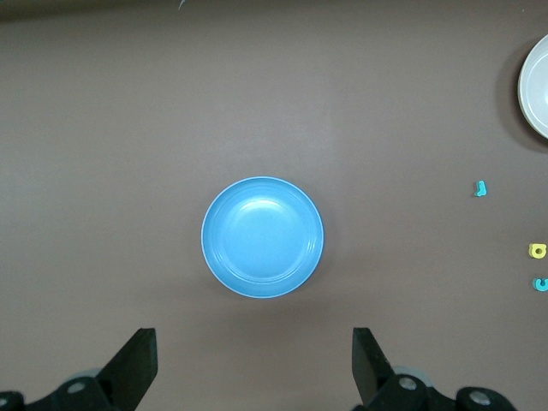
What depth does the camera see the blue plate near (262,238) at?
(A) 118 millimeters
(B) 331 millimeters
(C) 555 millimeters
(D) 198 millimeters
C

Follow the gripper's pointing line: does it get within 40 millimeters of the blue plate near (262,238)?
(A) Yes
(B) No
A

